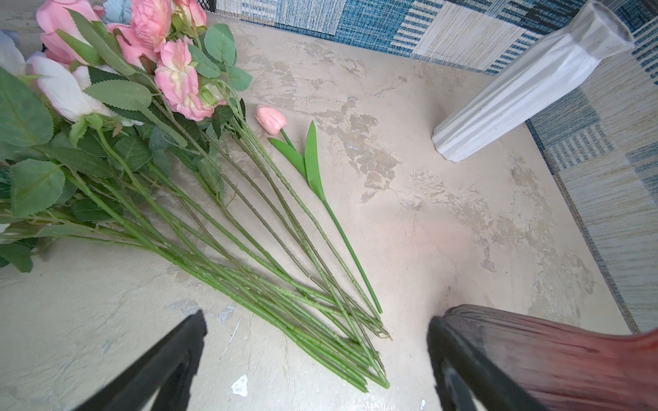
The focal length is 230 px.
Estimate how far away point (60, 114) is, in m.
0.22
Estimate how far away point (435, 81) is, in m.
0.55
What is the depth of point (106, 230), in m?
0.21
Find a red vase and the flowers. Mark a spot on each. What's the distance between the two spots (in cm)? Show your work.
Red vase: at (569, 355), depth ≈ 23.1 cm
Flowers: at (177, 82), depth ≈ 23.6 cm
Gap across the image ≈ 47.3 cm
Depth gap = 23.6 - 23.1 = 0.5 cm
Total distance = √(gap across the image² + depth gap²) = √(47.3² + 0.5²) = 47.3 cm
